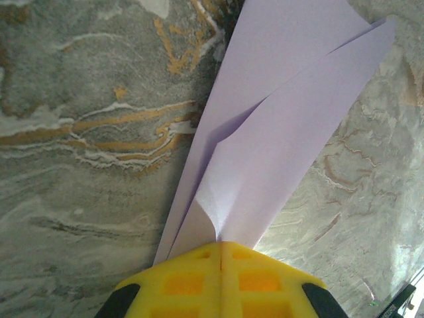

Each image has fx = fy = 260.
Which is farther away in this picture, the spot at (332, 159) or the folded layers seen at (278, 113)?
spot at (332, 159)

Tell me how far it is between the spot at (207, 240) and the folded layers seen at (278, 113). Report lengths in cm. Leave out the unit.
4.9

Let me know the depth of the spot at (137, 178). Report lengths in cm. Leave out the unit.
6.5

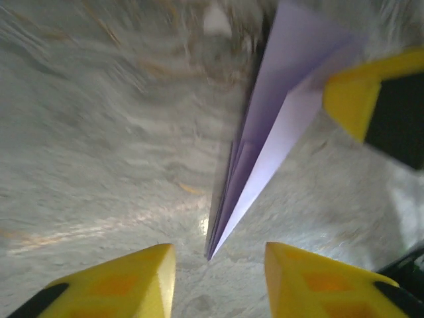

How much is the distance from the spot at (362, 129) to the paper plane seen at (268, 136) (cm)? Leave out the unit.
6.6

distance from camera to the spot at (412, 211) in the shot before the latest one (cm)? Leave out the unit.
26.2

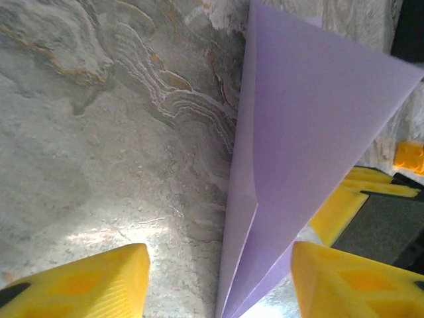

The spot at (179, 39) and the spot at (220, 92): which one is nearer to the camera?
spot at (179, 39)

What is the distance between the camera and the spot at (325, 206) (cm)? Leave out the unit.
14.1

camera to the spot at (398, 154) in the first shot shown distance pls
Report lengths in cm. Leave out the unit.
17.9

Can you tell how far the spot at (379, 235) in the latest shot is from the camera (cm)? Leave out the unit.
13.2

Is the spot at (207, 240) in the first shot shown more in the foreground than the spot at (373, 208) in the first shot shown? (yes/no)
Yes.

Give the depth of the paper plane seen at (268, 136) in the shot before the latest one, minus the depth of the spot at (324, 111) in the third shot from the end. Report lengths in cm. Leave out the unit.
9.3

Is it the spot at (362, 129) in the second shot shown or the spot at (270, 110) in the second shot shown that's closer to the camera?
spot at (362, 129) in the second shot shown

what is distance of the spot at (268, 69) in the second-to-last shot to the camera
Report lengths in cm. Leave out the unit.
18.6

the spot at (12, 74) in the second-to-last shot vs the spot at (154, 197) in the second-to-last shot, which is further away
spot at (154, 197) in the second-to-last shot

